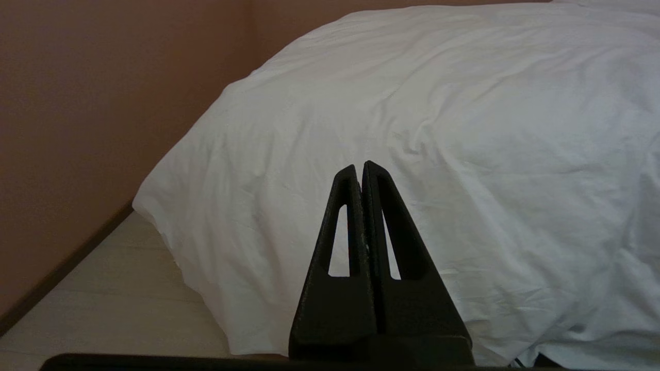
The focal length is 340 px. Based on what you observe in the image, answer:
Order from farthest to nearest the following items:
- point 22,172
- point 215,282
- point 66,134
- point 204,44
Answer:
point 204,44, point 66,134, point 22,172, point 215,282

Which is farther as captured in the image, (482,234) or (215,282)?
(215,282)

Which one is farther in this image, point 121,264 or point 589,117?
point 121,264

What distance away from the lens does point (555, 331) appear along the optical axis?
47.8 centimetres

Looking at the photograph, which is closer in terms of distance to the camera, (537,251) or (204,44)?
(537,251)

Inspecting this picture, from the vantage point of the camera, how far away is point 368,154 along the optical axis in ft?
1.58

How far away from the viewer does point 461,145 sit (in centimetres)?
46.9

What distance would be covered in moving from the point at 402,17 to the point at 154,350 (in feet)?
4.70

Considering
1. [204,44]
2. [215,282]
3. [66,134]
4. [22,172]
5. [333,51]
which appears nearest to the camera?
[215,282]

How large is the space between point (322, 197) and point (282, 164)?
8.5 cm

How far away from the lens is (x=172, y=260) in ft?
3.60

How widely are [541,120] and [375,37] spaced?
25.43 inches

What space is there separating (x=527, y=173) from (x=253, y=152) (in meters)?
0.40

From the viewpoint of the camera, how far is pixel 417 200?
0.48 meters

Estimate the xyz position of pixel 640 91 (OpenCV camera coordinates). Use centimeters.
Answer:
(45.8, -14.5, 49.8)

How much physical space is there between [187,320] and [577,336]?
0.86m

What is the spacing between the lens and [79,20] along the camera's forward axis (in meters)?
1.09

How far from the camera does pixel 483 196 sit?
0.46 m

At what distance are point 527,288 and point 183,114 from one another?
1714 millimetres

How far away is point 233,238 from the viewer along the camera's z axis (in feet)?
1.80

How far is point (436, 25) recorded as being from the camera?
114.5 cm

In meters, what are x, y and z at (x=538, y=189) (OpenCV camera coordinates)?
(0.275, 0.001, 0.446)

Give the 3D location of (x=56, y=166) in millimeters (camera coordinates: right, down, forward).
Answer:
(-859, -70, 1029)
